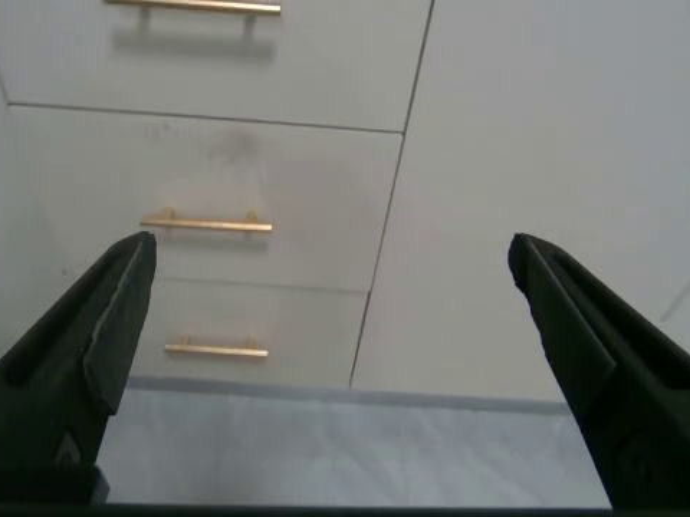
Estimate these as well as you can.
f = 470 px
sensor-to-drawers at (203, 181) distance: 19.8 in
estimated depth of point (634, 99): 19.0 in
point-to-point distance the drawers at (203, 181)–point (580, 94): 15.4 in
measured depth of point (132, 210): 20.5 in
lens-to-point (19, 256) distance: 21.8 in
point (459, 339)-point (65, 89) closer to camera: Point (65, 89)
point (132, 210) to point (65, 89) straight line: 5.8 in
est. distance point (459, 339) to point (19, 256): 24.3 in
